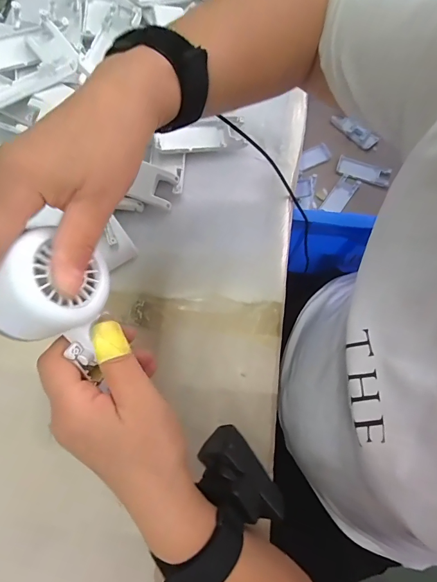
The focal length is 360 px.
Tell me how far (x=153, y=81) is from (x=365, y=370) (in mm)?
251

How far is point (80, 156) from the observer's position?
18.2cm

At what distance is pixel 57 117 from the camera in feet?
0.632

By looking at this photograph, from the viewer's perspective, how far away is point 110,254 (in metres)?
0.360

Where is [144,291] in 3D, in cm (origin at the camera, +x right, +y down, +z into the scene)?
(-7.4, 0.1, 36.7)

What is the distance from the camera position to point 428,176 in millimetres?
226

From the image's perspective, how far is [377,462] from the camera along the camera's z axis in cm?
25.7

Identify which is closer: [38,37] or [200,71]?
[200,71]

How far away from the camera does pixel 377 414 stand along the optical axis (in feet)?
0.888

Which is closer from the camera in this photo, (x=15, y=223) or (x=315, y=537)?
(x=15, y=223)

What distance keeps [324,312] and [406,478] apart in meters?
0.237

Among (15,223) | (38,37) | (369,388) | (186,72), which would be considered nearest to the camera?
(15,223)

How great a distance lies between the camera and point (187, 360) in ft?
1.146

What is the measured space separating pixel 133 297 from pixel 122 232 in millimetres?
68

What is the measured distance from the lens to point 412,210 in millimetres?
242

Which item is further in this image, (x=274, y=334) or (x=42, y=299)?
(x=274, y=334)

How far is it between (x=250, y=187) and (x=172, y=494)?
0.314 m

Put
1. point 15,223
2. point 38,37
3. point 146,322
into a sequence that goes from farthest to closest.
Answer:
point 38,37, point 146,322, point 15,223

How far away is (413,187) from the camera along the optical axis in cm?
23.5

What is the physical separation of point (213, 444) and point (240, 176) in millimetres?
285

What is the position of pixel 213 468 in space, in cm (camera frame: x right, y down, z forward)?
(-0.4, 12.5, 25.4)

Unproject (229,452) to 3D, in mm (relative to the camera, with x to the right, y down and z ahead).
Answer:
(7, 112, 251)

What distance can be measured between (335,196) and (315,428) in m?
0.482
